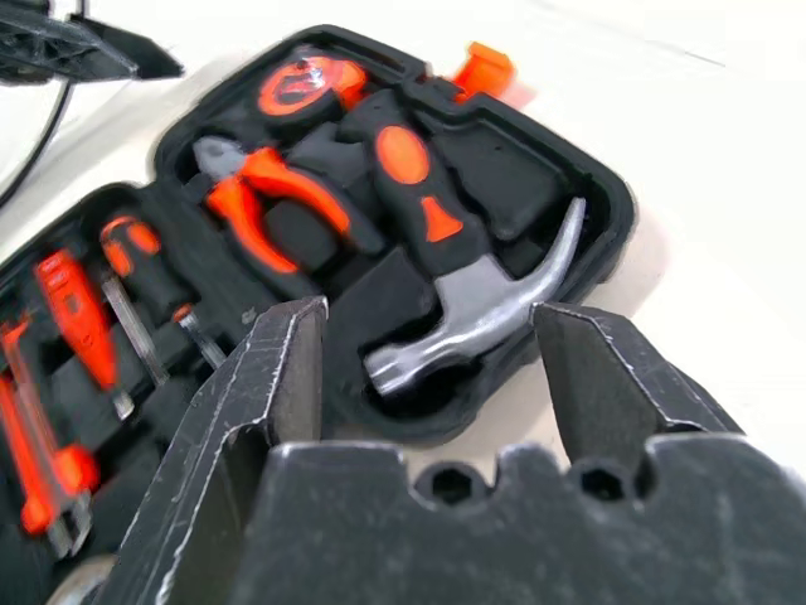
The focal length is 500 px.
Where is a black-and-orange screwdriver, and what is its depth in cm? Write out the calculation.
Pixel: (77, 309)
Edge pixels: (70, 345), (109, 325)
Size in the image = sqrt((109 - 70)^2 + (345 - 325)^2) = 44 px
Physical size: about 2.1 cm
Distance from the camera = focal length * physical size / size in the image = 500 * 2.1 / 44 = 23.9 cm
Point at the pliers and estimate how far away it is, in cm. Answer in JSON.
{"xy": [242, 173], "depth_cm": 25.4}
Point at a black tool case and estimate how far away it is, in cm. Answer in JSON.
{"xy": [516, 175], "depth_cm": 21.0}
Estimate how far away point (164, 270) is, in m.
0.244
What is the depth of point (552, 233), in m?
0.198
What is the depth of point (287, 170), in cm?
24.4
